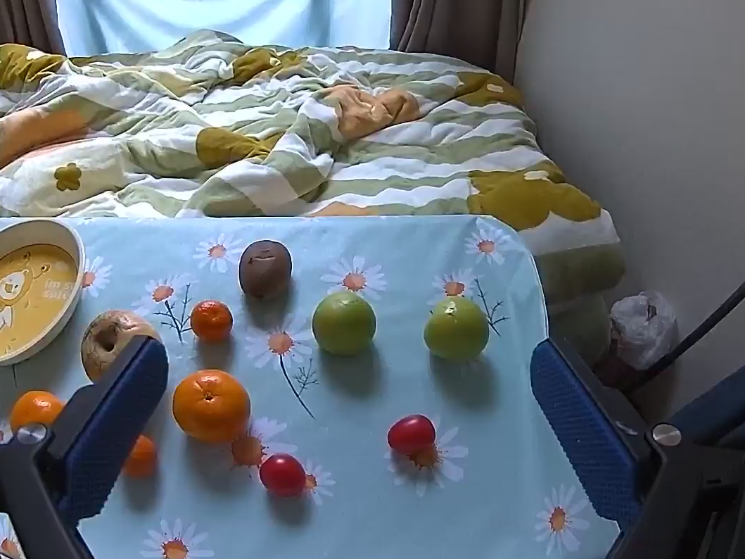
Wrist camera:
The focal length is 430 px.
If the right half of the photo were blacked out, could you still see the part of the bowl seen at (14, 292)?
yes

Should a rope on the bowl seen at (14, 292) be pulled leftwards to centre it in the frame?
no

